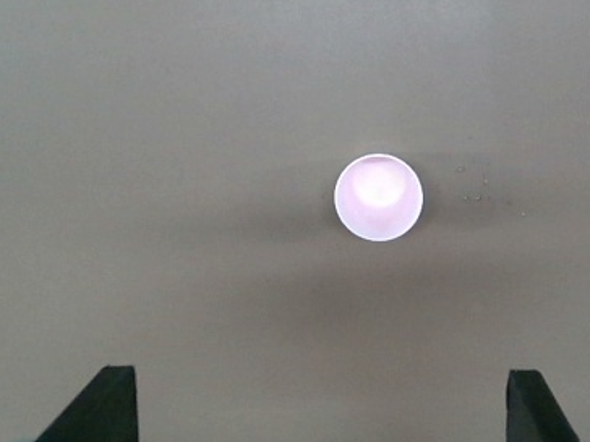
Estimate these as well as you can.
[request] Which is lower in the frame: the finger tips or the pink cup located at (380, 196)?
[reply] the finger tips
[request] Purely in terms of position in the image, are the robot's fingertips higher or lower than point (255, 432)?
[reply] higher
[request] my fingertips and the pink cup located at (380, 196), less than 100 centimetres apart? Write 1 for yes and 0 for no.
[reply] 1
